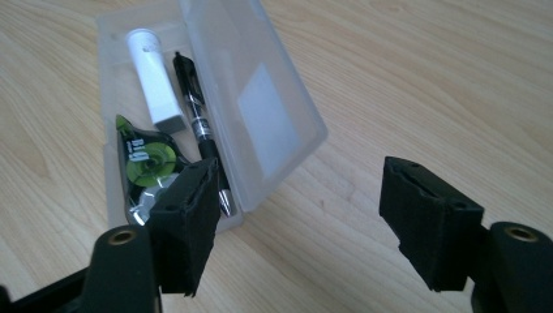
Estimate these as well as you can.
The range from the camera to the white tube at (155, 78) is 20.3 cm.
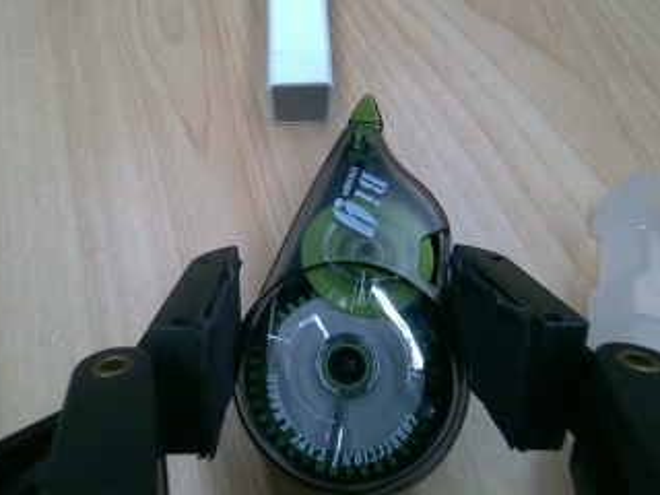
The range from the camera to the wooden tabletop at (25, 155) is 13.8 cm.
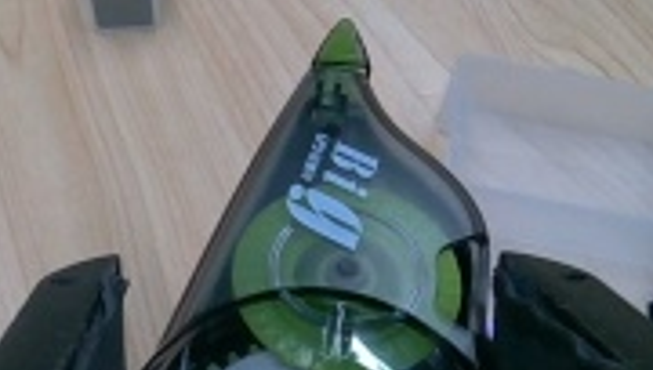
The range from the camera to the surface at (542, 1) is 26.1 cm.
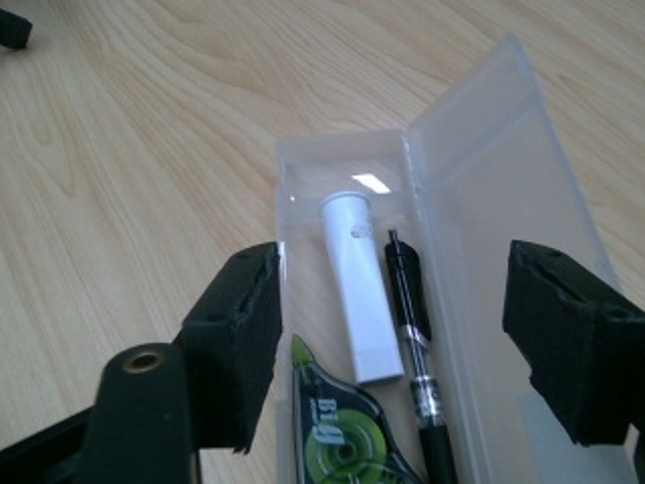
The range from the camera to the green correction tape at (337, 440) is 16.8 cm.
